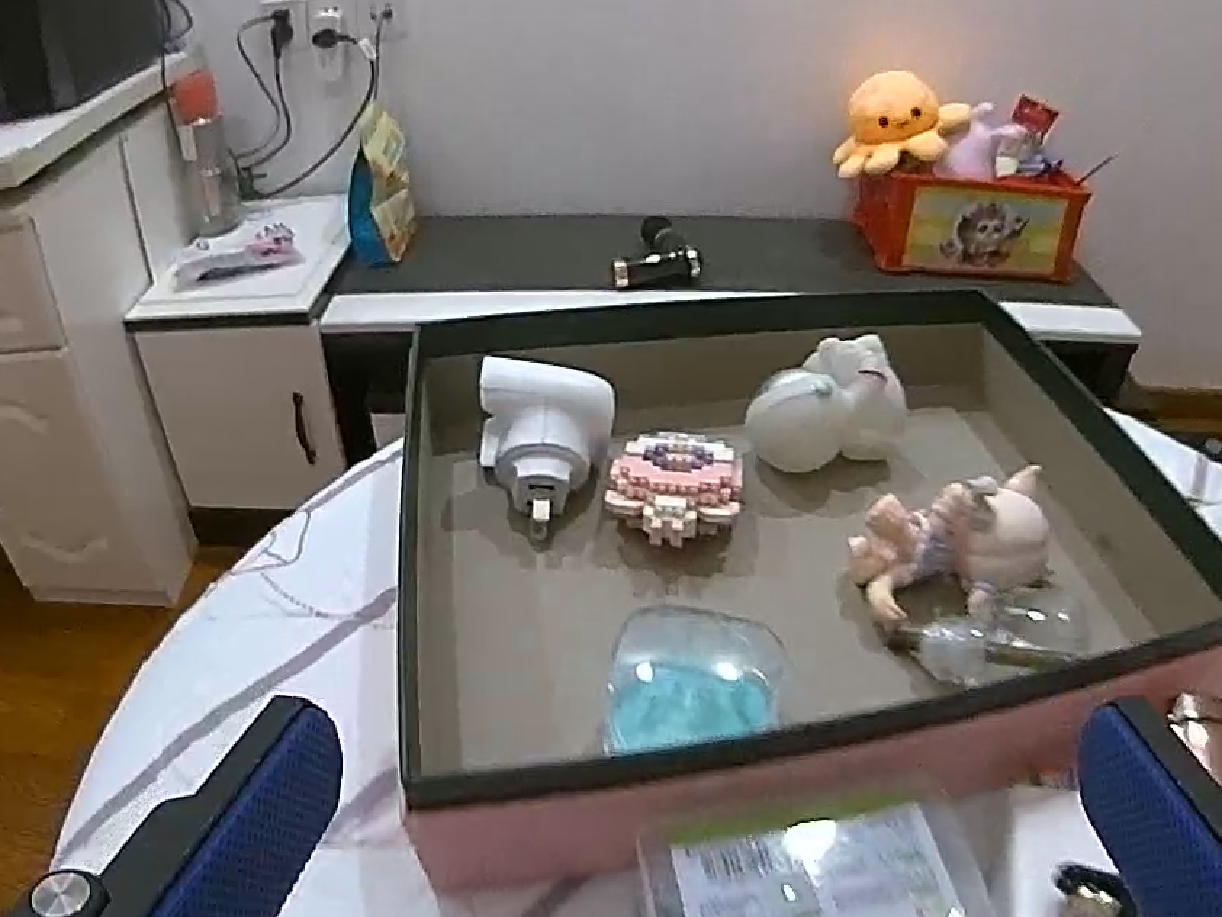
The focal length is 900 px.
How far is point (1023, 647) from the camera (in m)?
0.295
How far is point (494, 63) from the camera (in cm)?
128.6
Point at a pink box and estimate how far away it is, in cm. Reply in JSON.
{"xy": [724, 798], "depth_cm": 22.6}
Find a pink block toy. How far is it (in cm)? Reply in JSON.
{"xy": [678, 486], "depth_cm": 34.0}
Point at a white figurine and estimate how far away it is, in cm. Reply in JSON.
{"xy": [823, 406], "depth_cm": 36.9}
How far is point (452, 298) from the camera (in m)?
1.174
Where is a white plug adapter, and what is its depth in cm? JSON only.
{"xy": [536, 421], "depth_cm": 34.6}
